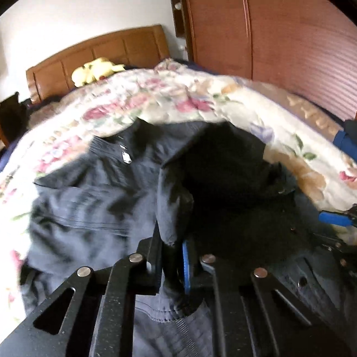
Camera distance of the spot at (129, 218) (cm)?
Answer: 25.0 cm
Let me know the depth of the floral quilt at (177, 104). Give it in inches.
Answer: 23.2 in
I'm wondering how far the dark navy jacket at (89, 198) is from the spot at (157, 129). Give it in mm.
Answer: 253 mm
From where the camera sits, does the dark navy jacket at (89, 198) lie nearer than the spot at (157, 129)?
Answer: yes
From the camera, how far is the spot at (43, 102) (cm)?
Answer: 101.0 cm
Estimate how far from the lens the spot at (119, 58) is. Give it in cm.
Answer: 122.3 cm
